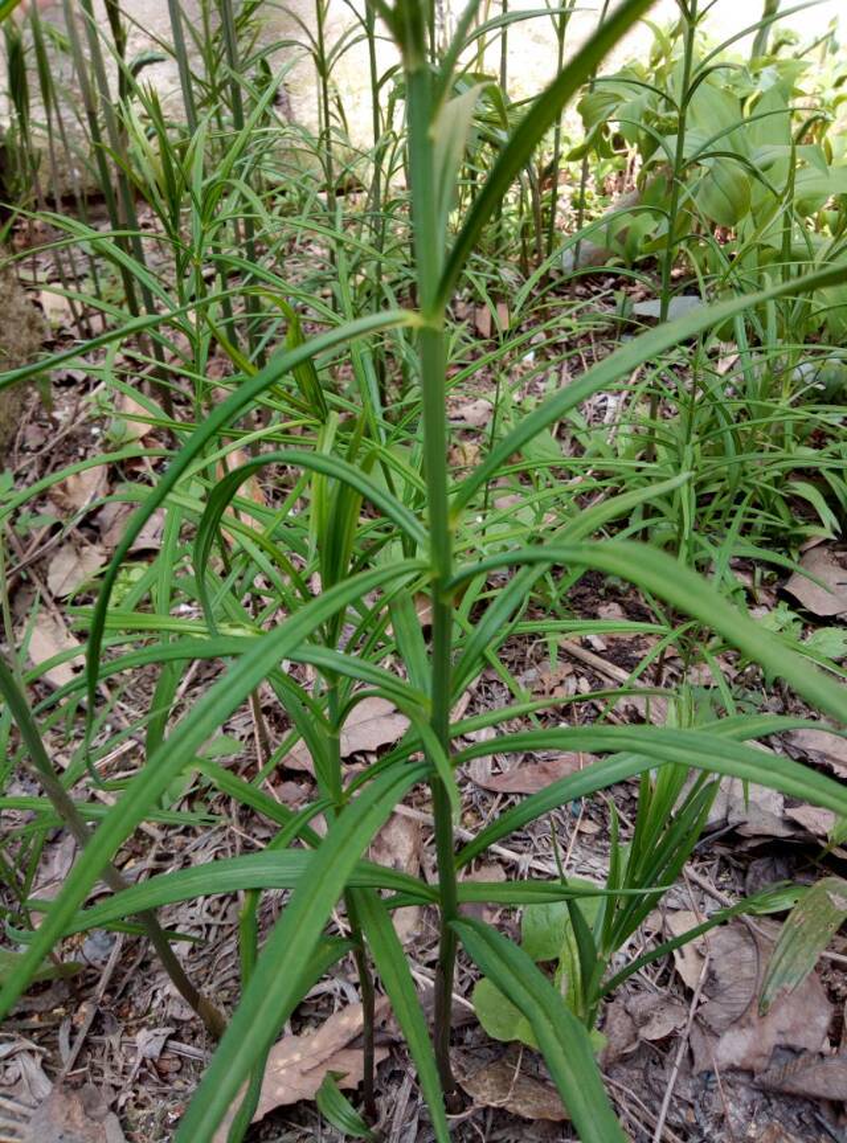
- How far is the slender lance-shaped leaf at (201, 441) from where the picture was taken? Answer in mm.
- 377 millimetres.
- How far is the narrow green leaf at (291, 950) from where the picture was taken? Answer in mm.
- 363 millimetres.
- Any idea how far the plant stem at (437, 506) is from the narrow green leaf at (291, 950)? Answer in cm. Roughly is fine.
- 13 centimetres.
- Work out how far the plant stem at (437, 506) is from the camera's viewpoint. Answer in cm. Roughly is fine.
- 39 centimetres.
